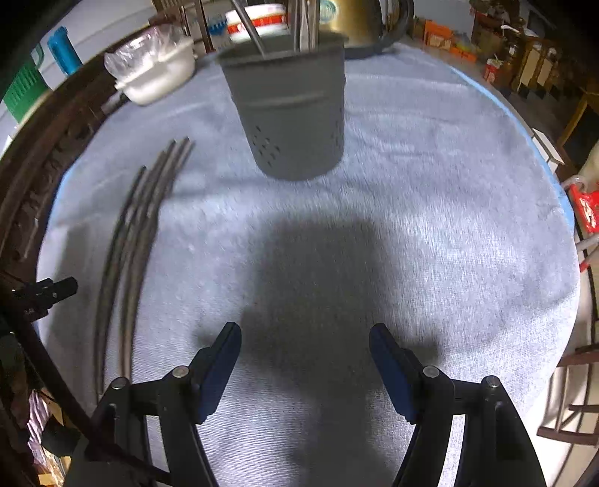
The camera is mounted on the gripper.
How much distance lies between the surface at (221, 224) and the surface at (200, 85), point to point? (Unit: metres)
0.326 m
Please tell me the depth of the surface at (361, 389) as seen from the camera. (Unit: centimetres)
11.1 cm
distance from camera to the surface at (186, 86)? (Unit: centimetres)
28.8 cm
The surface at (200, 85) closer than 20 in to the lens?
Yep
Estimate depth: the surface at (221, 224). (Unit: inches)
6.2 in
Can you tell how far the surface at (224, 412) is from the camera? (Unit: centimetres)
11.2 cm
